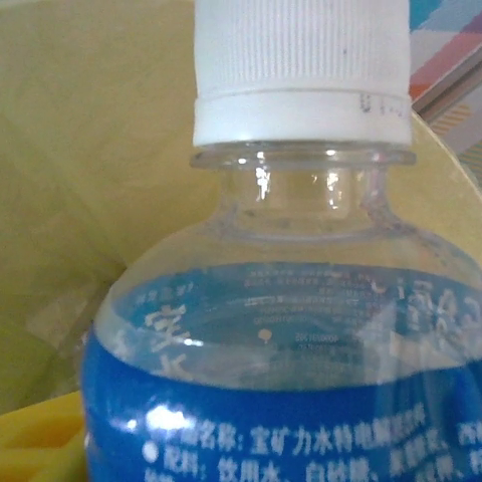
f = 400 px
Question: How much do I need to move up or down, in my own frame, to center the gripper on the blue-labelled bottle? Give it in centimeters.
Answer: up: 4

